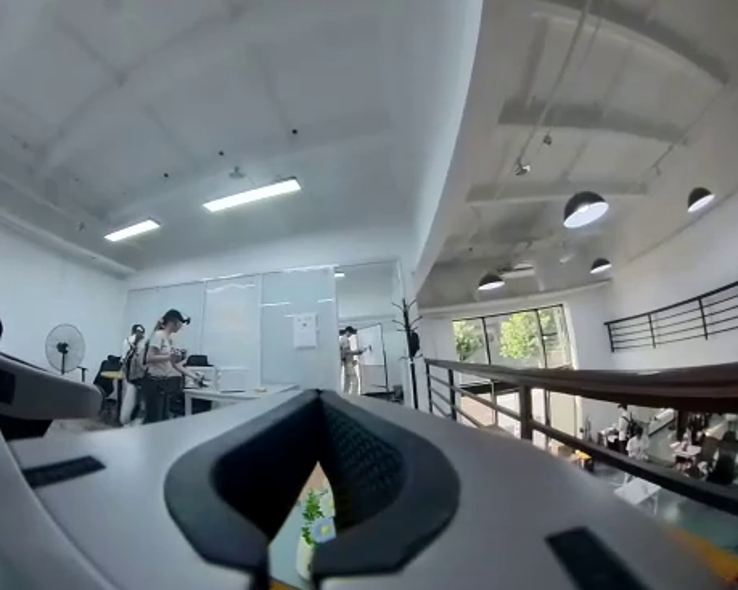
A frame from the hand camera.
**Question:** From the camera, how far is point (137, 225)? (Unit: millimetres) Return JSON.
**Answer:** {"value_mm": 2394}

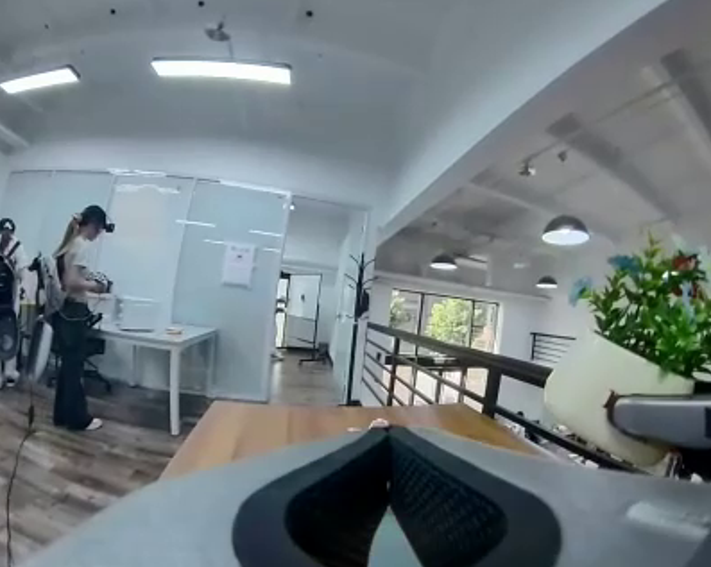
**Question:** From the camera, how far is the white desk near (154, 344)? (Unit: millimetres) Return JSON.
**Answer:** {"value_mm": 1868}

